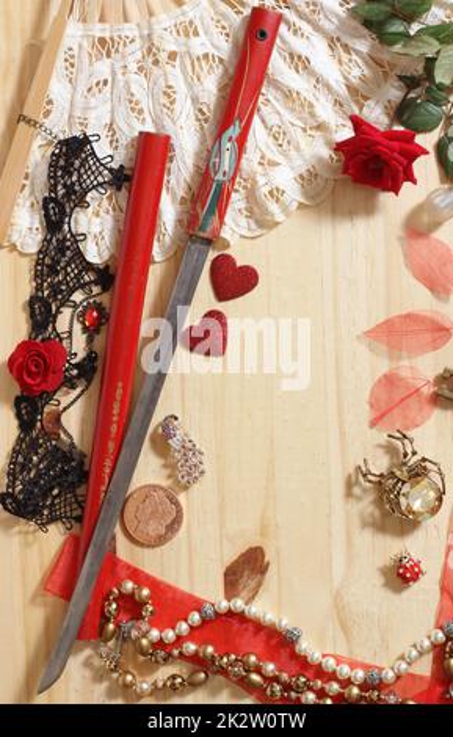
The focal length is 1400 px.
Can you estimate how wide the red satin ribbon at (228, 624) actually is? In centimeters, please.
4.3 centimeters
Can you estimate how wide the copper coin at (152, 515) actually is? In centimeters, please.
3.9 centimeters
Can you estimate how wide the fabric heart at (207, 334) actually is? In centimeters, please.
3.1 centimeters
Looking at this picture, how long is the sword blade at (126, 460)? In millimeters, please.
294 millimeters
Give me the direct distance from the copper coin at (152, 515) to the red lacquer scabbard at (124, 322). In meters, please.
0.121 meters
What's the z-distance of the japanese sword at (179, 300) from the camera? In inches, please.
34.0 inches
